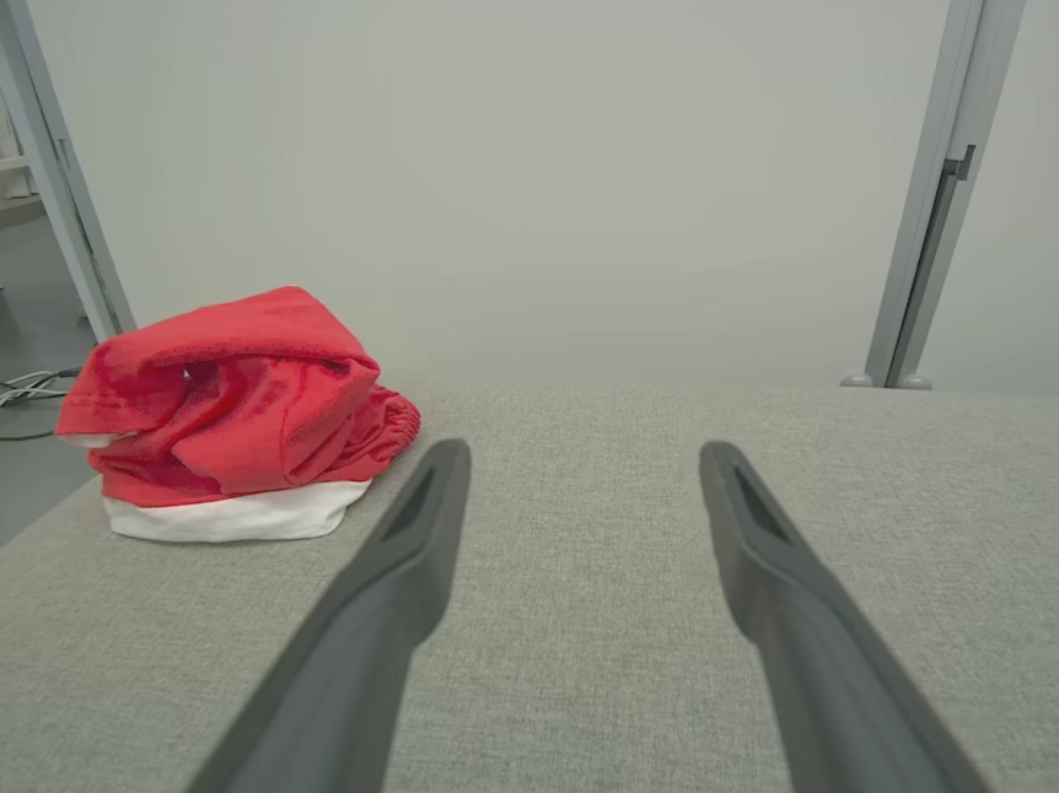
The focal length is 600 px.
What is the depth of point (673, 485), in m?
0.325
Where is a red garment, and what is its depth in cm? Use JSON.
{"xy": [251, 405], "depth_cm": 29.1}
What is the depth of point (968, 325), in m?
0.698
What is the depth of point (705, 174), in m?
0.638
